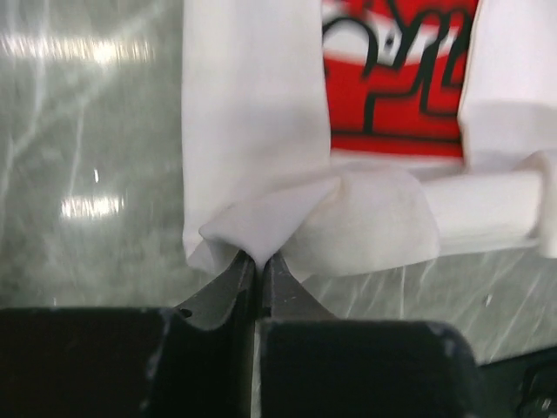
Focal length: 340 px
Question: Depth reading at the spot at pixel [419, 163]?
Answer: ~232mm

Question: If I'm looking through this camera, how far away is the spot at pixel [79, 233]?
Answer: ~190mm

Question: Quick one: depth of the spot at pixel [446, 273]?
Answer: ~277mm

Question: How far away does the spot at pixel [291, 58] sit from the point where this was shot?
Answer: ~189mm

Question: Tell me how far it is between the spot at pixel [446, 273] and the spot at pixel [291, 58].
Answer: ~208mm

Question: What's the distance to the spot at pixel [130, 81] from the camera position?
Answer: ~174mm

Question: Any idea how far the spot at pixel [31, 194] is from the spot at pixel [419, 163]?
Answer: ~235mm

